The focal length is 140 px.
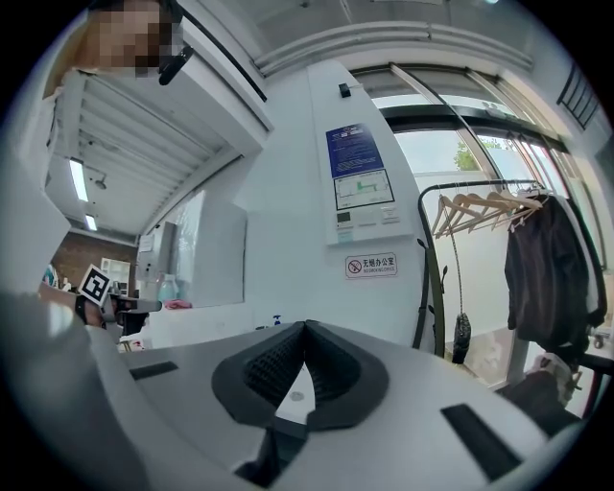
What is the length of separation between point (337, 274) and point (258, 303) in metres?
0.536

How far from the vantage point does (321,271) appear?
763mm

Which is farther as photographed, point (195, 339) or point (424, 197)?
point (424, 197)

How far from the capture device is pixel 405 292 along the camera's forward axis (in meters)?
0.584

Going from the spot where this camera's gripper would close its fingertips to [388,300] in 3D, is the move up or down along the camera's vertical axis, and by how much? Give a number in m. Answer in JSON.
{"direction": "down", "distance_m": 0.192}

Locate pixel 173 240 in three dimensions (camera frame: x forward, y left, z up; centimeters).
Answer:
(82.7, 96.8, 6.4)

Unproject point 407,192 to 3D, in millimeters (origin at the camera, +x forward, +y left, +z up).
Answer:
(623, -514, 290)

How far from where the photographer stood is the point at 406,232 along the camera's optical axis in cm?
59.3

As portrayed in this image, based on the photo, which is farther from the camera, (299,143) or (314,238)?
(299,143)

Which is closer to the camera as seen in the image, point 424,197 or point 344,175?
point 424,197

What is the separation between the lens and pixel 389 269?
2.080 feet

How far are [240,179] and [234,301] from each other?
1.083m

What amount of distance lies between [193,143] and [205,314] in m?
1.861

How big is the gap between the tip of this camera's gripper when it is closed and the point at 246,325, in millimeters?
888

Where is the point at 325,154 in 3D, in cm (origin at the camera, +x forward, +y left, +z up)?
(86.8, -12.9, 63.5)

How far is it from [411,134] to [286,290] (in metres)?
1.862

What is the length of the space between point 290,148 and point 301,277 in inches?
40.99

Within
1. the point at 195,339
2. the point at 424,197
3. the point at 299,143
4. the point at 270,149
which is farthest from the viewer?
the point at 270,149

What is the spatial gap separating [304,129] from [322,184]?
69.1cm

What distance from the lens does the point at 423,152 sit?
3.234 ft

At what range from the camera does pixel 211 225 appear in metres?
0.764

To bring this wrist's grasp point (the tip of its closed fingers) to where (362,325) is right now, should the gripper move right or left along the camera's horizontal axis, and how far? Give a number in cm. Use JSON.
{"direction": "right", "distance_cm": 27.7}

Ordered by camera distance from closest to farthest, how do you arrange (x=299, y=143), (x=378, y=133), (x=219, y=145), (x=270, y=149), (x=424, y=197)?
(x=424, y=197) < (x=378, y=133) < (x=299, y=143) < (x=270, y=149) < (x=219, y=145)

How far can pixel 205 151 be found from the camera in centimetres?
136.6

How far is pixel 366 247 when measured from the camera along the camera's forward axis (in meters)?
0.700

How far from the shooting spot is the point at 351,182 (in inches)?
29.57

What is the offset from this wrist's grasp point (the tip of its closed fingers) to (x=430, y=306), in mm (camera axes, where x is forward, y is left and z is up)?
(364, -523, -187)
